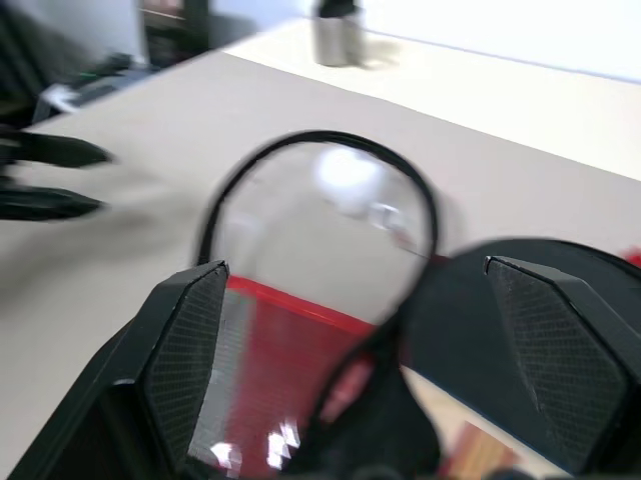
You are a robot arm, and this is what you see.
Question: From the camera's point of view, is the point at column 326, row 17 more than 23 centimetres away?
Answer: Yes.

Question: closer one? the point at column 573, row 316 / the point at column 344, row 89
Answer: point at column 573, row 316

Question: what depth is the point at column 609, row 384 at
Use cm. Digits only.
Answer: 6.2

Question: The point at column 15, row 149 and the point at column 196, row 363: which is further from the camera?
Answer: point at column 15, row 149

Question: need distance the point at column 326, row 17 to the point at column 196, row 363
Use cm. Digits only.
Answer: 58.9

